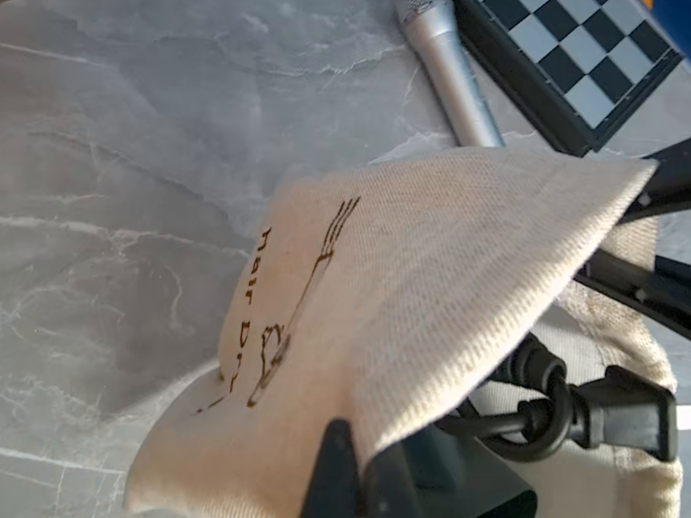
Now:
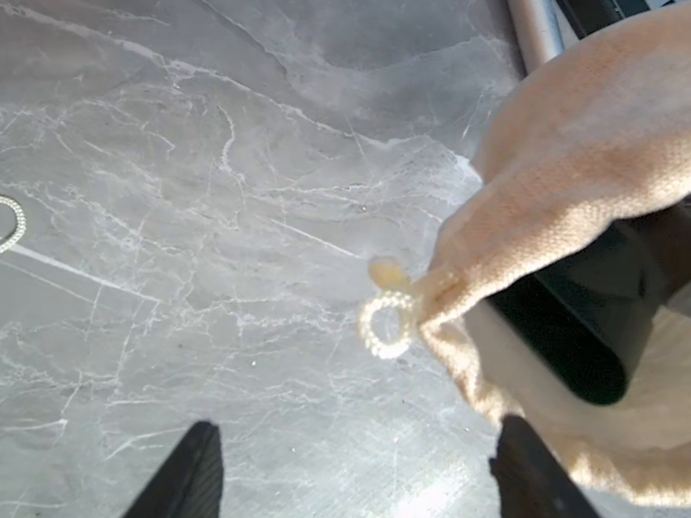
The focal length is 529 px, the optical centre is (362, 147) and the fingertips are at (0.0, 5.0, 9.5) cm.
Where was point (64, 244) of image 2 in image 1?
[26, 434]
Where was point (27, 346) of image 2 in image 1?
out of view
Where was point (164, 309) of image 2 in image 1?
[127, 480]
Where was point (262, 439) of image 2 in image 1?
out of view
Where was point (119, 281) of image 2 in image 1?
[81, 460]
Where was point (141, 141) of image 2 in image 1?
[92, 316]
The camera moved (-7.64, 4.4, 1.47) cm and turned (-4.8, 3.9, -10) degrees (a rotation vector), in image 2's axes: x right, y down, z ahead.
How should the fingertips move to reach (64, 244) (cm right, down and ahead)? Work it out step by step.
In image 1: (26, 434)
Lens distortion: small
Without the rotation = (26, 434) rotated by (4.8, -3.9, 10) degrees = (-55, 326)
Shift in x = -55 - 64 = -119 px
Pixels from centre = -55 - 362 = -417 px
Depth = (focal length * move right - pixels from centre * move ahead) / shift = (529 * (-7.64) - (-417) * 1.47) / (-119) = (-4041.56 - (-612.99)) / (-119) = -3428.57 / (-119) = 28.8 cm
Right of the camera ~ -16.2 cm
Down from the camera ~ 5.0 cm
From the fingertips = (right, down, depth) - fingertips = (-16.2, 5.0, 28.8) - (0.0, 5.0, 9.5) = (-16.2, 0.0, 19.3) cm
Would closing now pinch that exact spot? no
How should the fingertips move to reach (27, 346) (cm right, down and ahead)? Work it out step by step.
In image 1: out of view, so can't triangulate
Depth by eye ~ 27.5 cm
Right of the camera ~ -17.4 cm
Down from the camera ~ 9.7 cm
From the fingertips = (right, down, depth) - fingertips = (-17.4, 9.7, 27.5) - (0.0, 5.0, 9.5) = (-17.4, 4.7, 18.0) cm
Would closing now pinch that exact spot? no
